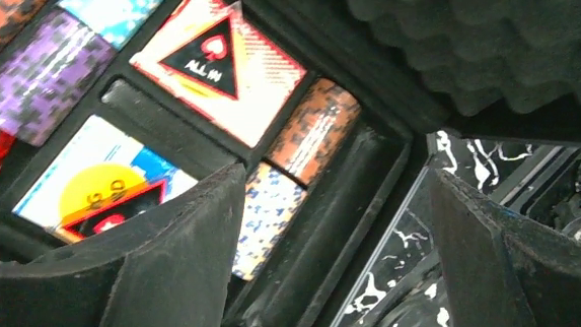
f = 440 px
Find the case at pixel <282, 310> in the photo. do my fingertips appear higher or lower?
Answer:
higher
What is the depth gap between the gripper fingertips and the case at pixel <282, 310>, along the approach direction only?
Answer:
0.019 m
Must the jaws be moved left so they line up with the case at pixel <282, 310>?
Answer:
yes
